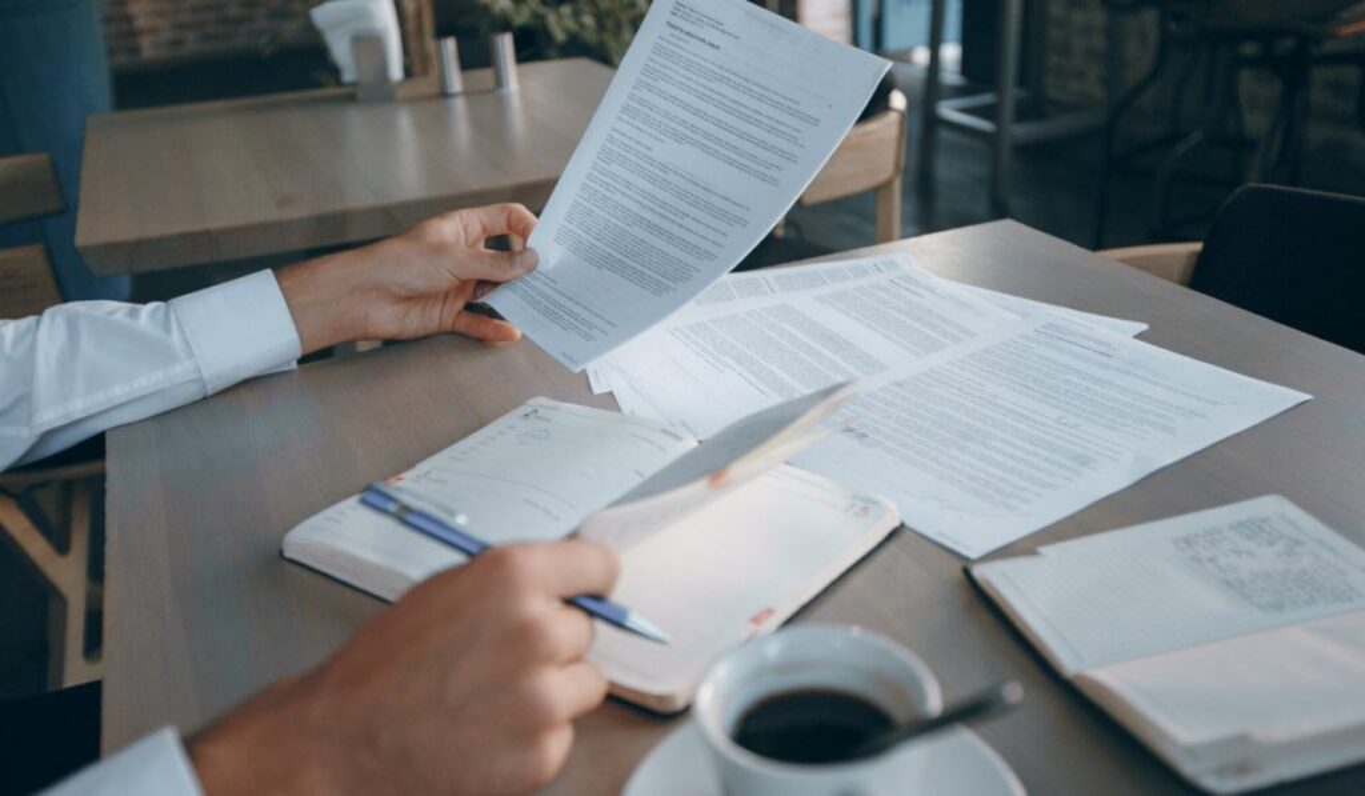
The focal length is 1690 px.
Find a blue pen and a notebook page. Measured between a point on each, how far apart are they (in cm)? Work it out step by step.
Blue pen: pixel (477, 547), depth: about 71.0 cm
Notebook page: pixel (493, 492), depth: about 75.2 cm
Difference across the image: about 2.1 cm
Depth difference = 75.2 - 71.0 = 4.2 cm
Total distance = sqrt(difference across the image^2 + depth difference^2) = sqrt(2.1^2 + 4.2^2) = 4.7 cm
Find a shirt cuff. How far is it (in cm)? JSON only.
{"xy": [237, 330], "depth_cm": 90.1}
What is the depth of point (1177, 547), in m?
0.702
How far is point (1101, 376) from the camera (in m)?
0.846
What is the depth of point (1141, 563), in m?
0.692
